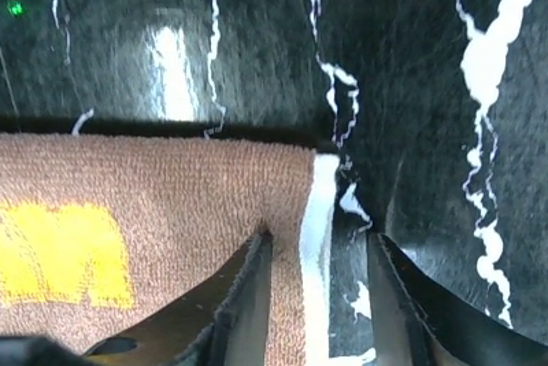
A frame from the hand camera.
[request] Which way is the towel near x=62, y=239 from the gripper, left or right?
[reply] left
